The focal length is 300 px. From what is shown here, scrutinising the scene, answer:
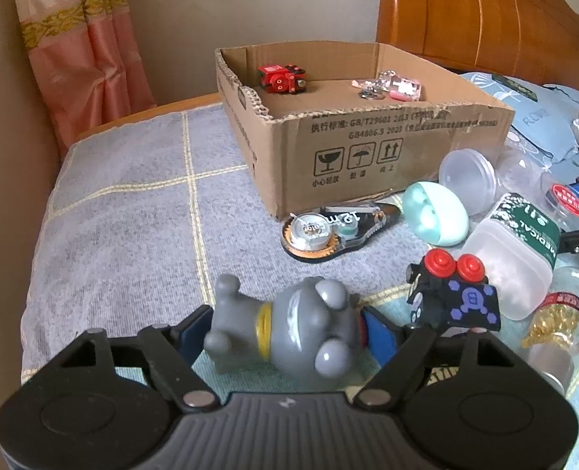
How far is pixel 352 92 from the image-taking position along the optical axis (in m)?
0.356

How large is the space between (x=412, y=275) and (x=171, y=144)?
250 mm

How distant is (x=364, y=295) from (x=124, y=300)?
14.5cm

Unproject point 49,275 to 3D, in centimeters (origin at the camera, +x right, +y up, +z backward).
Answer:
(-17.5, -2.9, -16.5)

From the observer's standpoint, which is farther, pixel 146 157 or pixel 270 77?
pixel 270 77

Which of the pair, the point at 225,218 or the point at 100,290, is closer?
the point at 100,290

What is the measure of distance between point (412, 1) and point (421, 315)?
0.872m

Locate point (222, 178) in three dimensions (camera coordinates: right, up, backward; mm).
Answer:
(-56, 47, -243)

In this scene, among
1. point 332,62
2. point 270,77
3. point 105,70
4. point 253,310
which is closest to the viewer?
point 253,310

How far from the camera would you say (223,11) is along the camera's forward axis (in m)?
0.662

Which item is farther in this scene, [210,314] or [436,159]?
[436,159]

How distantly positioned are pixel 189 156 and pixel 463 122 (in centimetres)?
24.3

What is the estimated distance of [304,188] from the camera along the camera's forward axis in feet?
0.627

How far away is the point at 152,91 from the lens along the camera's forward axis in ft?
2.511

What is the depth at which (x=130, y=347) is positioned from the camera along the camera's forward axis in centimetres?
7.9

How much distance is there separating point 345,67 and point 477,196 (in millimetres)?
290

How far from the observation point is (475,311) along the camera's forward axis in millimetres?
130

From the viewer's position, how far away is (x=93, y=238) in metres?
0.190

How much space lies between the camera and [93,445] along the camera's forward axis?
0.037 metres

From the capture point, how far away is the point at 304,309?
0.380ft

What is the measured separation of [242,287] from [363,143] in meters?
0.116

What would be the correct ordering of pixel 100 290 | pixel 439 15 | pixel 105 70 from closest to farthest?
pixel 100 290 → pixel 105 70 → pixel 439 15

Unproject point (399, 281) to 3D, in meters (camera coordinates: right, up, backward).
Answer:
(0.068, -0.029, -0.176)
